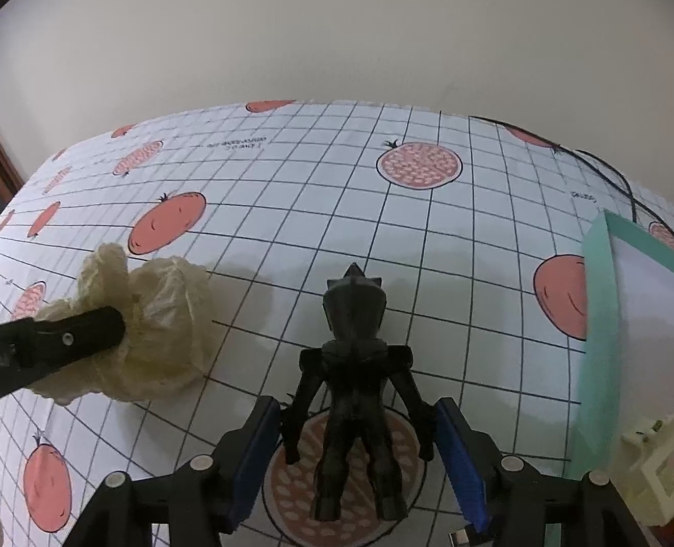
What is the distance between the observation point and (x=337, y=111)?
29.4 centimetres

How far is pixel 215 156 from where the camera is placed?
266mm

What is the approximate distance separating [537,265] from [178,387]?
0.672 feet

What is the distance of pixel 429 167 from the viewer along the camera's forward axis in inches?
8.72

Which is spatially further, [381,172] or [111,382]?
[381,172]

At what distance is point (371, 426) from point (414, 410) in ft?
0.055

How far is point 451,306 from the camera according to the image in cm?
14.9

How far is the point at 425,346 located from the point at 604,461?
0.315 feet

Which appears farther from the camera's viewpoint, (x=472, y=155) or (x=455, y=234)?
(x=472, y=155)

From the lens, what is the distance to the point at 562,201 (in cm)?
19.6

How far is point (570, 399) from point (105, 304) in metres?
0.223

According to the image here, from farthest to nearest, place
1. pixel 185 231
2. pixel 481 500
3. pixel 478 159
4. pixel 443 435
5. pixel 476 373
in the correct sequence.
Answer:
pixel 478 159 > pixel 185 231 > pixel 476 373 > pixel 443 435 > pixel 481 500

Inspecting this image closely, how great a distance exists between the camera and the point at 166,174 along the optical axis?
0.263 meters

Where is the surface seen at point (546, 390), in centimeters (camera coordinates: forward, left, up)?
(11.7, -9.9, -5.2)

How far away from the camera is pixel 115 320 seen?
4.43 inches

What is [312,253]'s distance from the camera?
17.7 centimetres

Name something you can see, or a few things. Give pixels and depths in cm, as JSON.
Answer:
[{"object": "black figurine", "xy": [356, 393], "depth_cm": 10.6}]

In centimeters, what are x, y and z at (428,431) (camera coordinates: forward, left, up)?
(9.9, -3.3, -5.6)
